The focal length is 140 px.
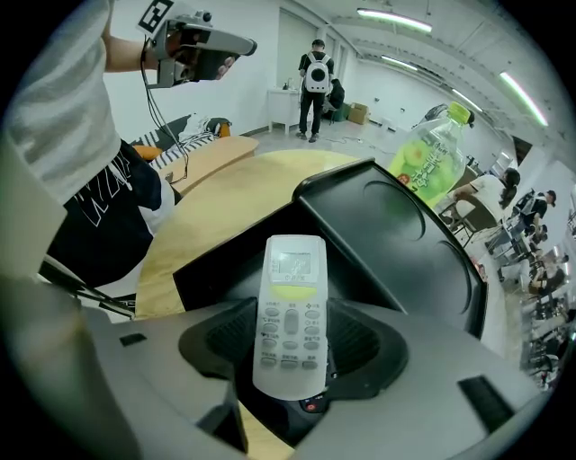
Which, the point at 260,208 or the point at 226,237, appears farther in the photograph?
the point at 260,208

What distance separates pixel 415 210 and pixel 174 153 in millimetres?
1784

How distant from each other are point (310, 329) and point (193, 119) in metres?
2.09

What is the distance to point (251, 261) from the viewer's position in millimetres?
152

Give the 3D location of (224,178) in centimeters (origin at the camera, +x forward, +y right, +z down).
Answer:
(24.0, -12.7, -10.4)

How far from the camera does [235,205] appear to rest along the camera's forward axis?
0.20m

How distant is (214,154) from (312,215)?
1.08m

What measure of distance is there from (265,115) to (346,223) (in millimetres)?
2951

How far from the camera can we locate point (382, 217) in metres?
0.12

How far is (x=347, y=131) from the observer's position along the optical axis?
2737 millimetres

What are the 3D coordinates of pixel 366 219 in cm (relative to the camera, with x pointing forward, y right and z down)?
(11.2, 6.8, -1.1)

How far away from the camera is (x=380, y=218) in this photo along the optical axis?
11.5 cm

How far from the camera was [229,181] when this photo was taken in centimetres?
23.5

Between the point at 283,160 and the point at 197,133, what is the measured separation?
5.528 ft

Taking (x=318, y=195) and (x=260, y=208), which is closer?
(x=318, y=195)

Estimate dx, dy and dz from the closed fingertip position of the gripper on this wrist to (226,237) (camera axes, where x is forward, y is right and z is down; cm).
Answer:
(6.8, -7.9, -4.5)

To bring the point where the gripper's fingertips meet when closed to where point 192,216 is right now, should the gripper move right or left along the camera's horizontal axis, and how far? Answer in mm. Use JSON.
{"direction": "left", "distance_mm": 150}

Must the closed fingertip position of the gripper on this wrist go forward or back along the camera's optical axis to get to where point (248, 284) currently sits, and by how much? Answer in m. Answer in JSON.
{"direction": "forward", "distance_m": 0.034}

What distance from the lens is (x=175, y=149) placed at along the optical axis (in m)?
1.05

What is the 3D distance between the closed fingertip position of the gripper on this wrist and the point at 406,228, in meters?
0.14

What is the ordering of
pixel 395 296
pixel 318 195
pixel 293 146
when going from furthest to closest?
pixel 293 146 > pixel 318 195 > pixel 395 296

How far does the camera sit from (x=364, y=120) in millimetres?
3432

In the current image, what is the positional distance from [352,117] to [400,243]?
5441 mm

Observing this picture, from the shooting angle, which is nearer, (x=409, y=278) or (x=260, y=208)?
(x=409, y=278)

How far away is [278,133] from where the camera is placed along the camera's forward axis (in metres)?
2.27

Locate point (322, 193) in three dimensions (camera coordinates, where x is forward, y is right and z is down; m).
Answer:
(0.122, 0.030, -0.035)

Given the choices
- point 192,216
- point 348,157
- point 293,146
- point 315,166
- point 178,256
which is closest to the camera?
point 178,256
